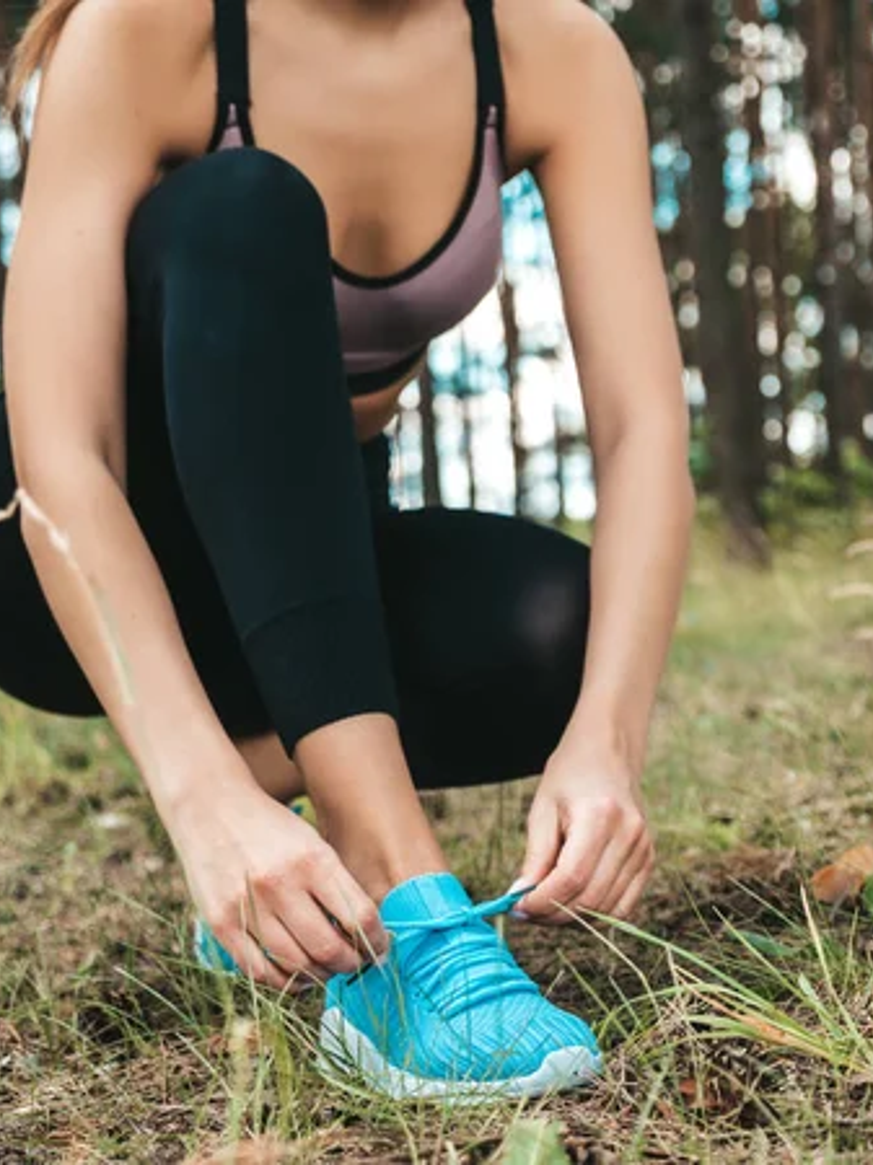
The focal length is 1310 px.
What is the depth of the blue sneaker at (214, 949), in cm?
152.7
